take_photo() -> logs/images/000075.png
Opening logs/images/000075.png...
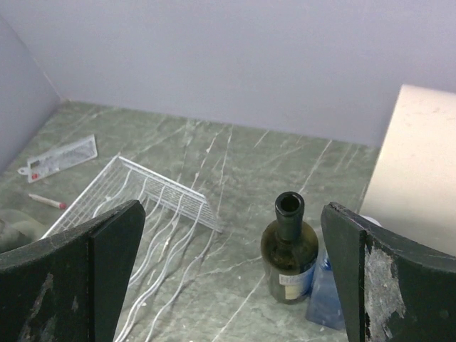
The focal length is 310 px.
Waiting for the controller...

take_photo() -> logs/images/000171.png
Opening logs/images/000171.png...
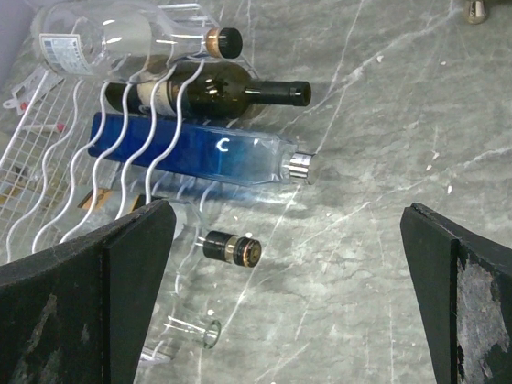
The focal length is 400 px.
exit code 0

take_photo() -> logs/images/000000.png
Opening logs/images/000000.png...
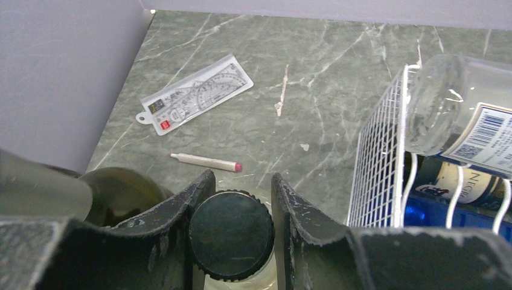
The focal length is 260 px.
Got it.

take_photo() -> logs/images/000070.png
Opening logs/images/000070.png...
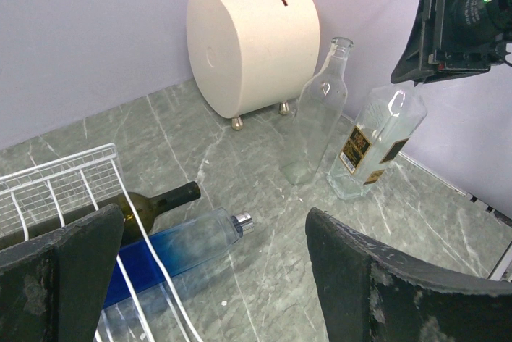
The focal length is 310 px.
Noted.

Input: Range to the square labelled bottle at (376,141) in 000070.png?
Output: 17.5 inches
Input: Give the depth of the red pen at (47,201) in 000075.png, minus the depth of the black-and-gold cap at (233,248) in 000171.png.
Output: 12.0 inches
